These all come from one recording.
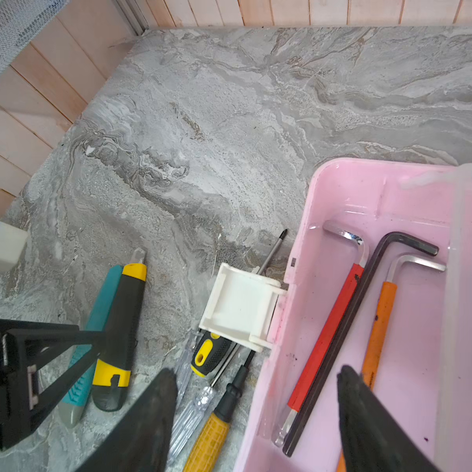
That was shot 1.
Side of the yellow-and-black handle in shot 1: left.
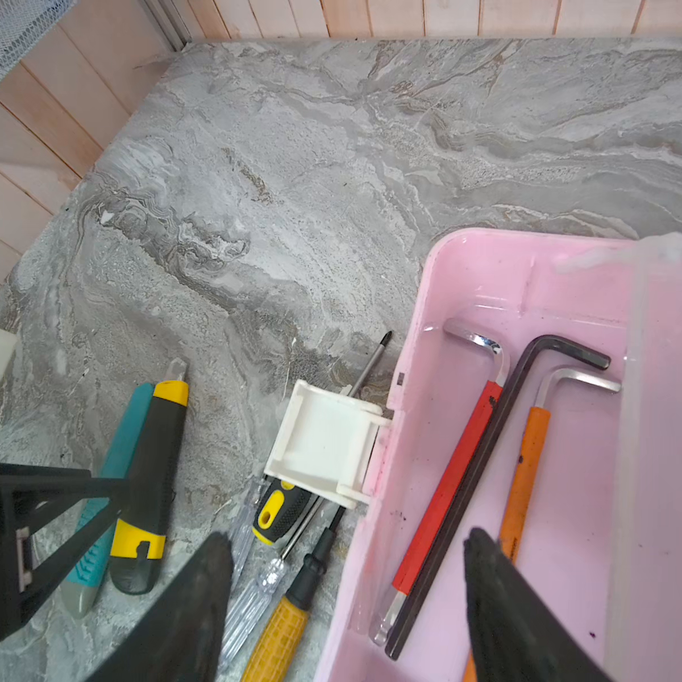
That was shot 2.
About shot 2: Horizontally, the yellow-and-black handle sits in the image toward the left.
